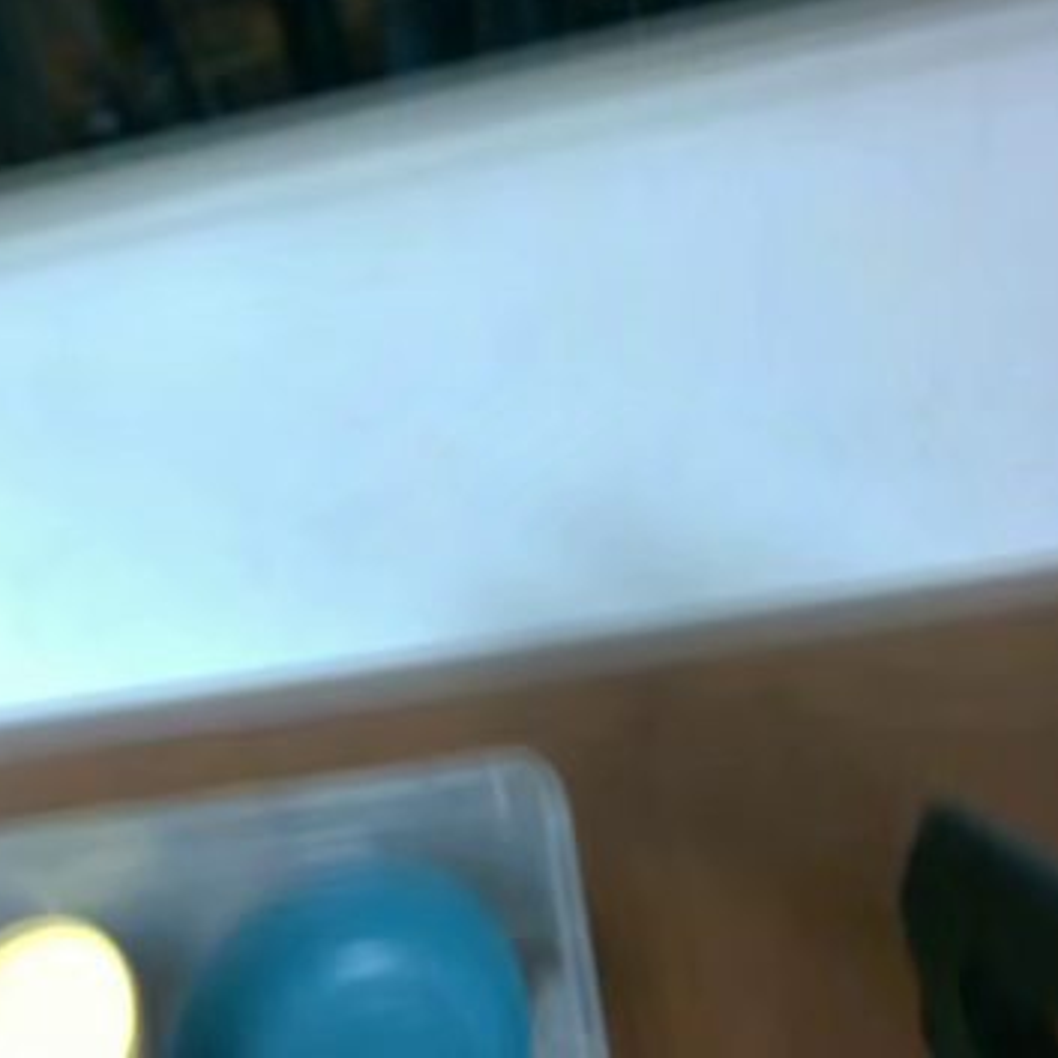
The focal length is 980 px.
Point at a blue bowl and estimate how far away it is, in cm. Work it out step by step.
Pixel: (367, 969)
Endpoints: (214, 960), (517, 960)
Size in the image = 517 - 214 = 303 px
Actual size: about 15.4 cm
Distance from the camera = focal length * actual size / size in the image = 980 * 15.4 / 303 = 49.8 cm
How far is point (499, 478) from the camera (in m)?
0.603
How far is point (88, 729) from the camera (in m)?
0.757
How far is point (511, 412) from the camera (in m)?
0.573
